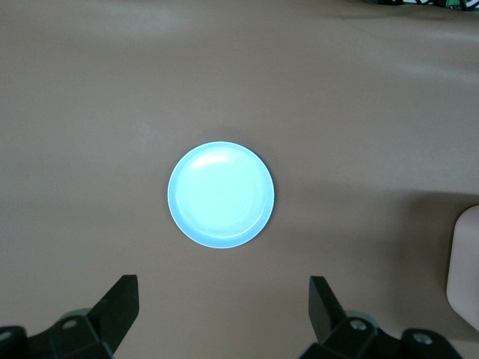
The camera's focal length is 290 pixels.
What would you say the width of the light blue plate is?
I'd say 185 mm.
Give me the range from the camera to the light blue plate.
516 mm from the camera.
